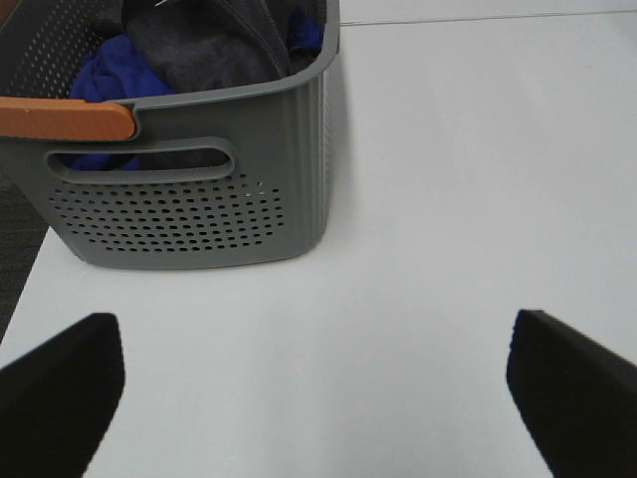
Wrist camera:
How far forward along the approach axis does the basket at <190, 199> sit relative to the gripper's fingertips (millimeters)? 242 millimeters
How far left or right should I steer the arm to line up with the basket at <190, 199> (millimeters)? left: 89 millimeters
